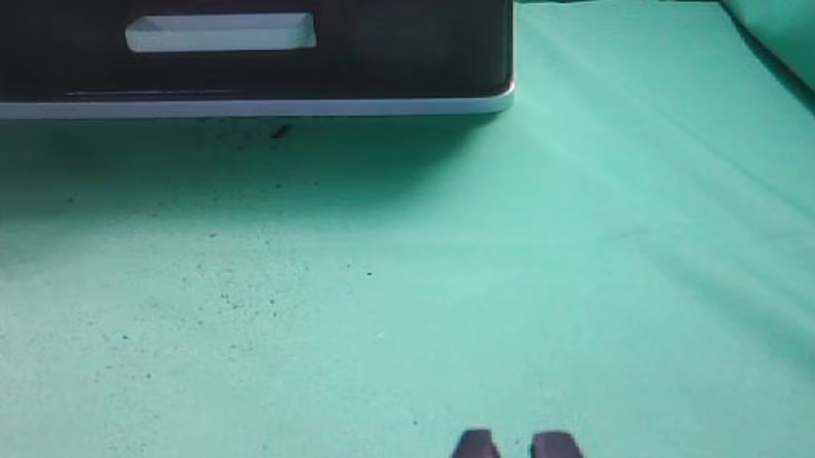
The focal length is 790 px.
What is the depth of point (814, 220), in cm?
38.8
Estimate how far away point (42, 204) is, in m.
0.41
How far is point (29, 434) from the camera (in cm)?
29.0
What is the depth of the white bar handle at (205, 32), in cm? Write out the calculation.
Physical size: about 10.1 cm
Edge pixels: (126, 34), (314, 31)
Size in pixels = sqrt((314 - 126)^2 + (34 - 31)^2) = 188 px
Depth = focal length * physical size / size in pixels = 790 * 10.1 / 188 = 42.4 cm
